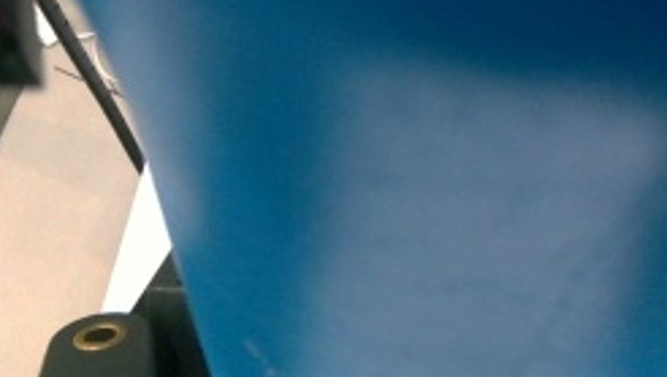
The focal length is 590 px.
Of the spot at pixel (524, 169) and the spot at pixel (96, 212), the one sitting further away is the spot at pixel (96, 212).
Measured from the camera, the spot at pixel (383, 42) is 1.5 inches away.
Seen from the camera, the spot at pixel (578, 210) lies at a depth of 1.7 inches.
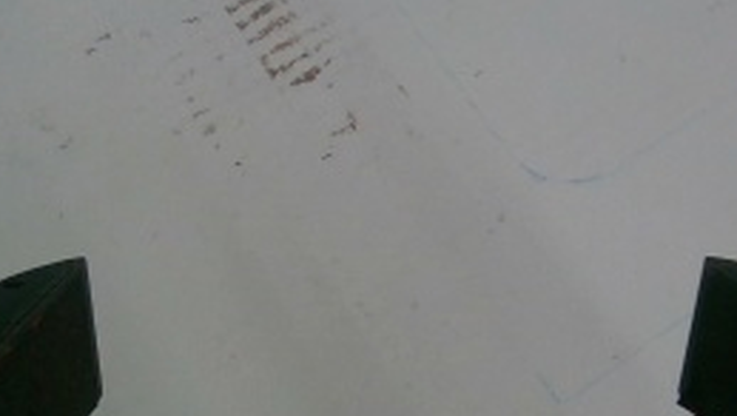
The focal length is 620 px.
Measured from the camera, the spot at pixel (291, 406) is 9.9 inches away.
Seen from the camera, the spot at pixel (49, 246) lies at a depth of 10.6 inches.
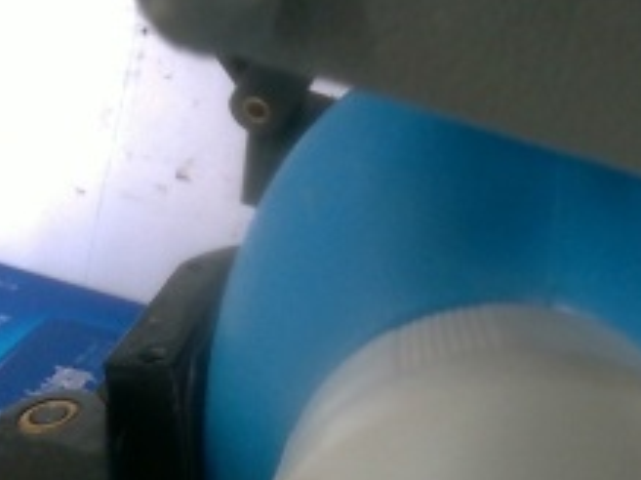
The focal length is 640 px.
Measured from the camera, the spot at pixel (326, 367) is 3.2 inches away.
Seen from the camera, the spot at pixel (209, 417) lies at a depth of 3.6 inches.
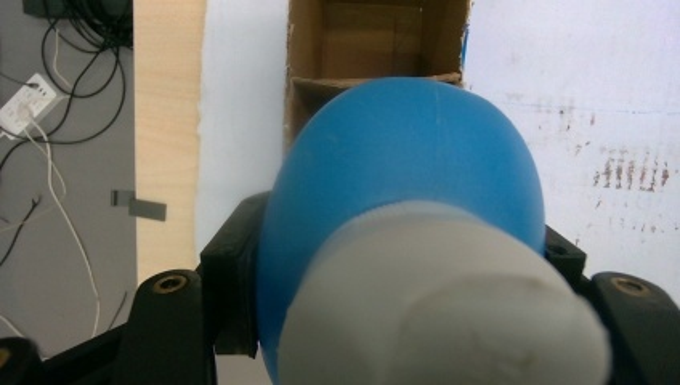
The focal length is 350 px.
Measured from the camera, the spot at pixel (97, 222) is 44.2 inches away.
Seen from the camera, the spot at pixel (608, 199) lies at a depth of 14.1 inches.
